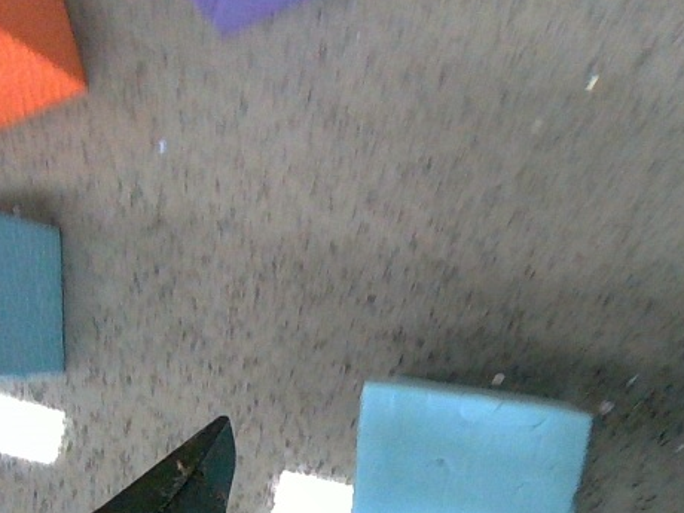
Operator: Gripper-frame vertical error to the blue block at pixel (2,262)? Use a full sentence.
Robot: The up/down offset of the blue block at pixel (2,262) from the tool axis, in the gripper's frame, is 2.1 centimetres down.
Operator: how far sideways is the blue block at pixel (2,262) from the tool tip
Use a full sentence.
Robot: Measured left/right from the fingertips, the blue block at pixel (2,262) sits 15.3 centimetres to the left.
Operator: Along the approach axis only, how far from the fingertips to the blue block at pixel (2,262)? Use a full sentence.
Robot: In the pointing direction, the distance still to close between the jaws and the blue block at pixel (2,262) is 10.8 centimetres.
